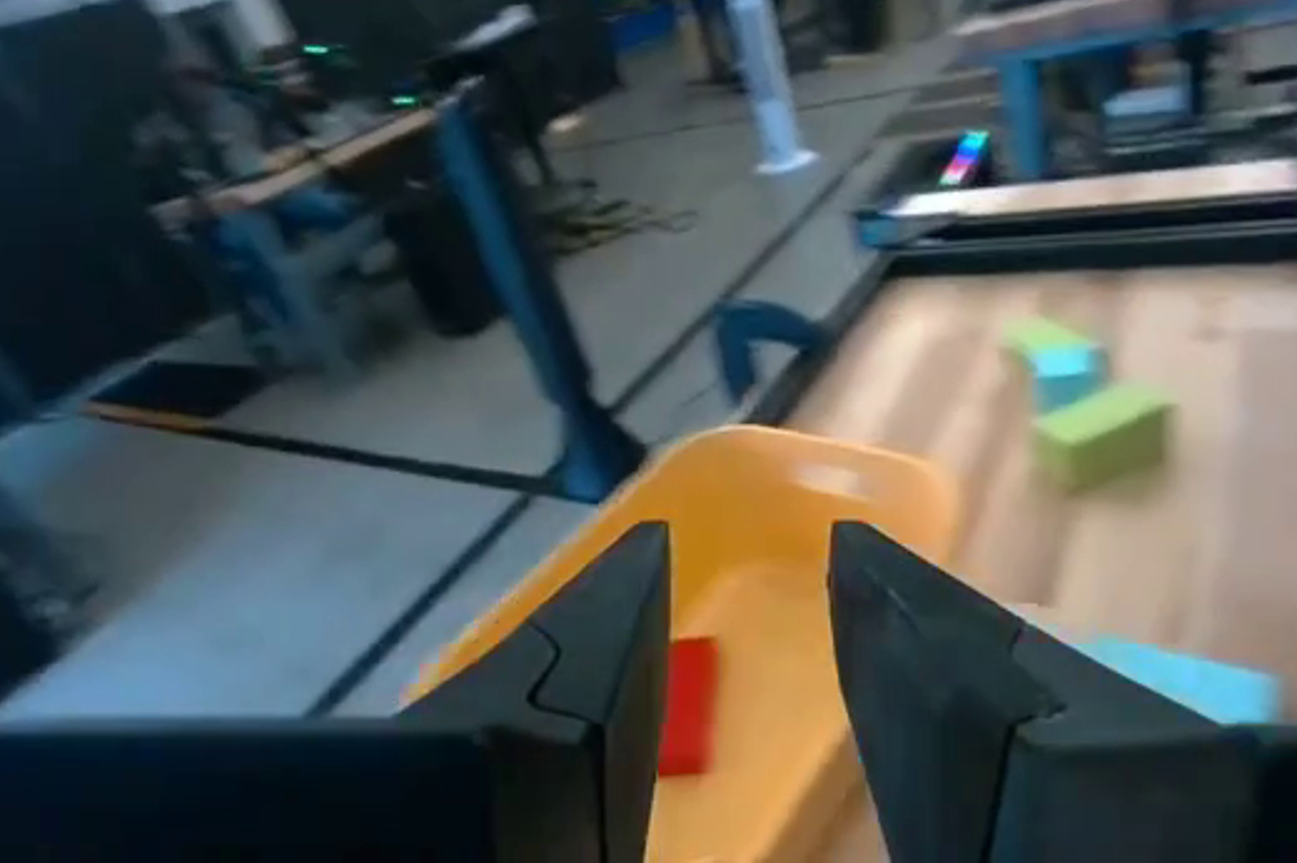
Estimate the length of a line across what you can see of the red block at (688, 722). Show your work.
Actual span ~ 6.1 cm
Opposite edges: (685, 773), (694, 636)
Span in the image = sqrt((694 - 685)**2 + (773 - 636)**2) = 137 px
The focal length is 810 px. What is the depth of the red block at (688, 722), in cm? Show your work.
Distance = focal length * actual span / span in the image = 810 * 6.1 / 137 = 36.1 cm
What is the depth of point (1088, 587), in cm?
35.2
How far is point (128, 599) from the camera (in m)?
2.421
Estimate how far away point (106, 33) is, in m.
3.686
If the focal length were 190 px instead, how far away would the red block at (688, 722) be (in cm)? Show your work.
Distance = focal length * actual span / span in the image = 190 * 6.1 / 137 = 8.5 cm
